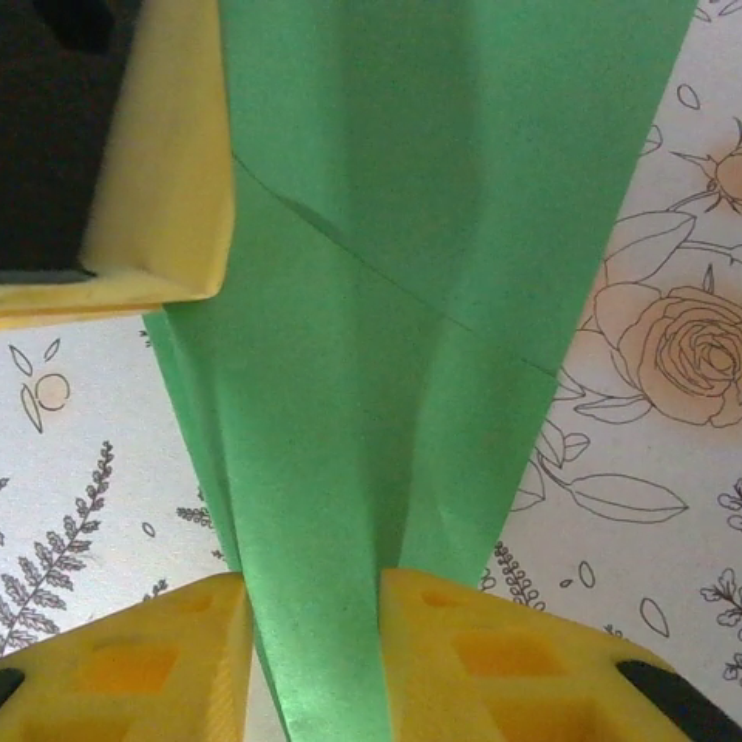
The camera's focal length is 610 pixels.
[request] Work out how far the gripper fingertips are from the green paper near column 436, row 153. [inches] No need to be exact.
[reply] 3
